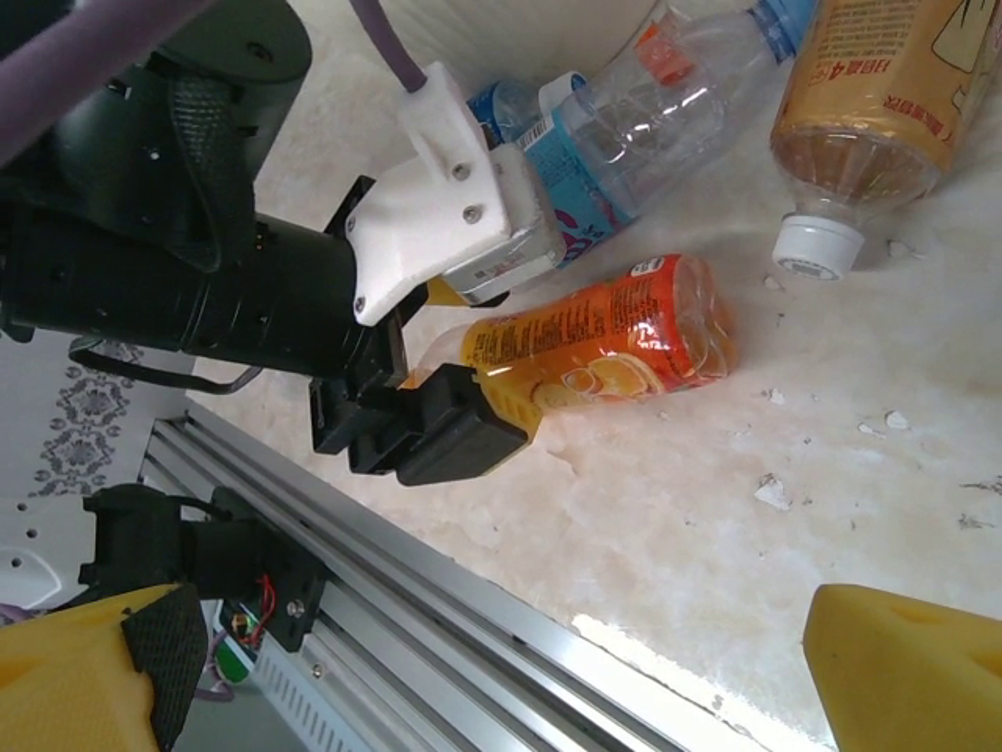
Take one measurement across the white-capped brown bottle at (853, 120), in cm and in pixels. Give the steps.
True size ≈ 6.6 cm
Opposite edges: (782, 94), (954, 158)
Apparent size = √((954 - 782)² + (158 - 94)²) = 184 px
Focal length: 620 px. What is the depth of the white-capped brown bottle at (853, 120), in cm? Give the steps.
Distance from the camera = focal length × true size / apparent size = 620 × 6.6 / 184 = 22.2 cm
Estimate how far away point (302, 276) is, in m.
0.215
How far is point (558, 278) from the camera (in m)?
0.374
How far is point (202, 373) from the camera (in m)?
0.683
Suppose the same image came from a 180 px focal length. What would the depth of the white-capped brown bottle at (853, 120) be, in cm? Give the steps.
Distance from the camera = focal length × true size / apparent size = 180 × 6.6 / 184 = 6.5 cm
